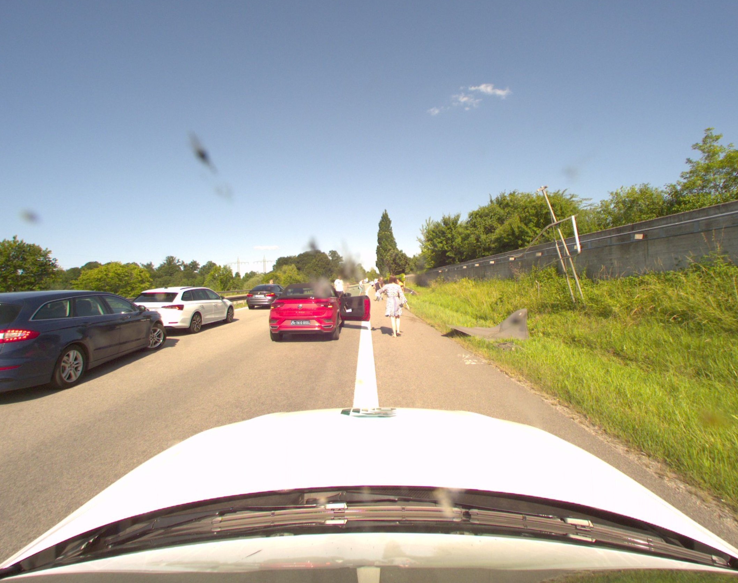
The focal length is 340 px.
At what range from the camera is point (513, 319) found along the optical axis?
10.6m

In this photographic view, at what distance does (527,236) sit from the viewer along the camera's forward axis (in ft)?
58.2

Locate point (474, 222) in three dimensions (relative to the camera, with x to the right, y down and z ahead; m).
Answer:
(7.21, -4.68, 23.09)

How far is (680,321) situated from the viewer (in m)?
6.06

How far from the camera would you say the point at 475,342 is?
26.5ft

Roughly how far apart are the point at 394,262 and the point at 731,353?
5187 cm

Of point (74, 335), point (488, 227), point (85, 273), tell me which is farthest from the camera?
point (85, 273)

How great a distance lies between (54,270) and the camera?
3292 cm

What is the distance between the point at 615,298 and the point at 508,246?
12.0 meters

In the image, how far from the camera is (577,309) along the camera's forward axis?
941 cm

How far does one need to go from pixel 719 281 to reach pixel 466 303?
10.7 m

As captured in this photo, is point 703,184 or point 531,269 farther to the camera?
point 531,269

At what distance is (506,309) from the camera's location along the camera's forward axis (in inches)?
505

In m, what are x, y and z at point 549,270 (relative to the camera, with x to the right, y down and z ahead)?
(6.42, -0.76, 12.13)

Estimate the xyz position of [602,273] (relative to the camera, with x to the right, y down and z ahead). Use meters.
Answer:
(7.26, -0.56, 10.60)

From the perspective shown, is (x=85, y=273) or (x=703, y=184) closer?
(x=703, y=184)

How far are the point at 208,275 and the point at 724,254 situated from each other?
256ft

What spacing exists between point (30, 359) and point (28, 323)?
0.48 m

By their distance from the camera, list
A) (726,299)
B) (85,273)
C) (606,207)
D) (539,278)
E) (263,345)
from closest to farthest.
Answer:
(726,299) < (263,345) < (539,278) < (606,207) < (85,273)

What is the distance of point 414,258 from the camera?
5422cm

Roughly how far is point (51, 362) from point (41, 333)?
0.43 metres

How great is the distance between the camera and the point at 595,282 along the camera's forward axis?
10787mm

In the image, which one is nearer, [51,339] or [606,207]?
[51,339]
